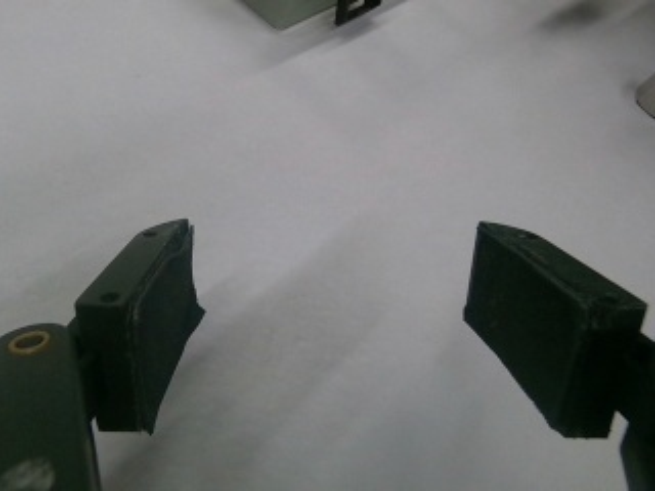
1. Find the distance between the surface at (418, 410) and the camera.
About 125 mm
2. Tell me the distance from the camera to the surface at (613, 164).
About 200 mm
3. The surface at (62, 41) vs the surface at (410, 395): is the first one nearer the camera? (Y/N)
N
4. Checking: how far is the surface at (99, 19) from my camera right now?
About 158 mm
